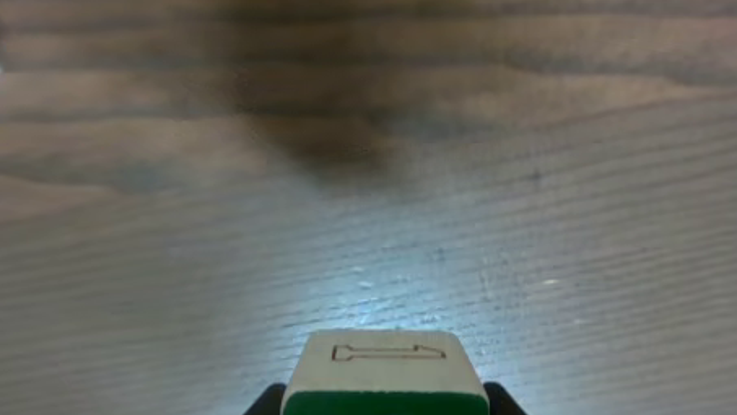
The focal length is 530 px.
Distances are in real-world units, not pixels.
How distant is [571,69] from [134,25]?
12.9cm

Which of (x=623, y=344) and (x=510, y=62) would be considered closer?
(x=510, y=62)

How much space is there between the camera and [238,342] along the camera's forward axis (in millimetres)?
172

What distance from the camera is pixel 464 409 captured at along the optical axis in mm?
73

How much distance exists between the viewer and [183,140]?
15.9 centimetres

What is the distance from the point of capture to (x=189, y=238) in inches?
6.48

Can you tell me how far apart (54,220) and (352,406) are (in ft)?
0.428

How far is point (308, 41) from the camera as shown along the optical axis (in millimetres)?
155

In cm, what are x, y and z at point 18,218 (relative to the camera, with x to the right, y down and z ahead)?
(-10.6, 0.3, 16.0)

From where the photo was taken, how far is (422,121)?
16.2 centimetres

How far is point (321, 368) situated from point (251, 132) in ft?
0.312

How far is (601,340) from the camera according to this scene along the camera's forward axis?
180 millimetres

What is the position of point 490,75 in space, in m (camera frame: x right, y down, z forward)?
(0.037, -0.040, 0.160)

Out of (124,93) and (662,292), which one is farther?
(662,292)

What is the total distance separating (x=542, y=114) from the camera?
0.163m

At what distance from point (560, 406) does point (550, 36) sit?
0.409ft

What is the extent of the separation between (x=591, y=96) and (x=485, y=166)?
39 mm

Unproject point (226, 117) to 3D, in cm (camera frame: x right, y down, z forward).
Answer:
(-4.2, -2.6, 15.8)

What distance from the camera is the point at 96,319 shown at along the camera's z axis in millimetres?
168

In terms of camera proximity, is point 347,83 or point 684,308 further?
point 684,308
